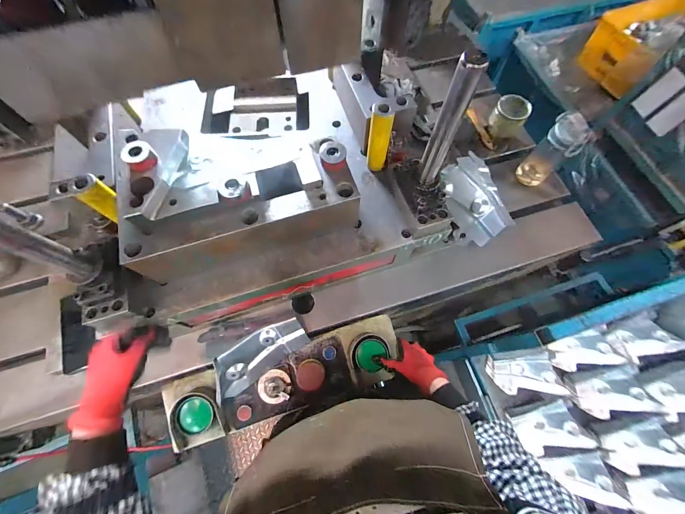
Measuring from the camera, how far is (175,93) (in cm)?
70.9

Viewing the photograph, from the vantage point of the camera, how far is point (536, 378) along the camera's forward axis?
35.70 inches

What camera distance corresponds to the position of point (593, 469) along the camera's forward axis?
0.815 meters

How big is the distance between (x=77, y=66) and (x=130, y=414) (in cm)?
107.4

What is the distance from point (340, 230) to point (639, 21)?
2143 millimetres

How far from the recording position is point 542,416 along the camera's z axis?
896 mm

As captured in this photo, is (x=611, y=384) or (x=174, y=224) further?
(x=611, y=384)

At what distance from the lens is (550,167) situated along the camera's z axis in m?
0.687

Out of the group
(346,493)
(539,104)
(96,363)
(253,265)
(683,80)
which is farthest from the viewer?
(539,104)

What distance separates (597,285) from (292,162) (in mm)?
1303

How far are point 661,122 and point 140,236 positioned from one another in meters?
1.857

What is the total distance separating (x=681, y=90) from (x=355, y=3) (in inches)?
59.13

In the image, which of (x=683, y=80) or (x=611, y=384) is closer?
(x=611, y=384)

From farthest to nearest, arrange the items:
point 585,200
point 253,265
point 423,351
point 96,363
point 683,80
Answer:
point 585,200, point 683,80, point 423,351, point 253,265, point 96,363

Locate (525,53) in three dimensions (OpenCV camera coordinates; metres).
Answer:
(1.071, -1.190, 1.686)

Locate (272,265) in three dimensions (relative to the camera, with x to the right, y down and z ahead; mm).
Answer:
(-129, 16, 532)

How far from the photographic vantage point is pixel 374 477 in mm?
258

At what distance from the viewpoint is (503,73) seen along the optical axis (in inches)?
68.28

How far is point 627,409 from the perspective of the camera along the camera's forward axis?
876 mm

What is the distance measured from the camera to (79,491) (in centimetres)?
30.5

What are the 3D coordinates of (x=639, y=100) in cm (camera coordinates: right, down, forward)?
(123.5, -65.1, 119.9)

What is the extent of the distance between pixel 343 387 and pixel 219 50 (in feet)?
1.939

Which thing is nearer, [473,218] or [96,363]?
[96,363]
